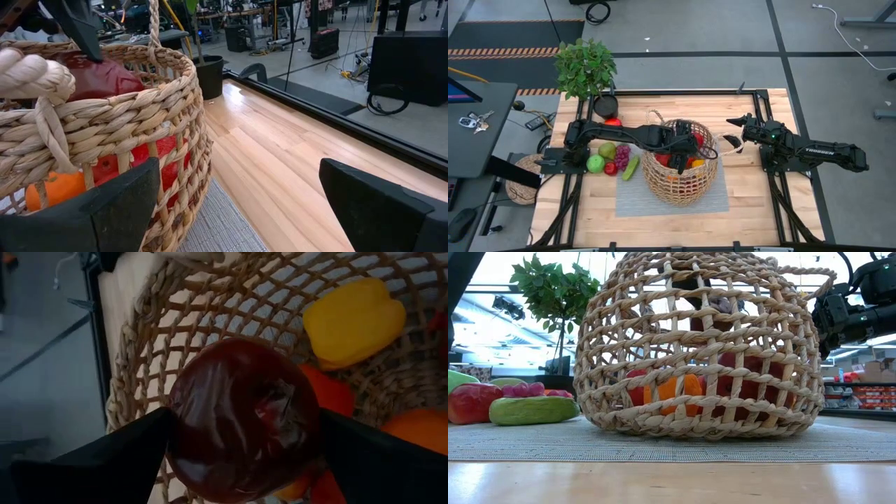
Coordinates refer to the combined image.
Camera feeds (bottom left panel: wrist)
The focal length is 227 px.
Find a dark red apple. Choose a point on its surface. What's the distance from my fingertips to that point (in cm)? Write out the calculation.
Where the fingertips would meet: at (246, 419), depth ≈ 11.0 cm
Dark red apple: at (241, 420), depth ≈ 8.5 cm
Ahead = object depth − fingertip depth = 8.5 − 11.0 = -2.5 cm
Right of the fingertips ≈ -0.4 cm
Down from the fingertips ≈ -0.4 cm
Total distance = √(ahead² + right² + down²) = √((-2.5)² + (-0.4)² + (-0.4)²) = 2.6 cm
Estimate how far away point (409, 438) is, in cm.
17.2
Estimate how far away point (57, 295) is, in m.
2.29
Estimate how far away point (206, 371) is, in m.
0.09
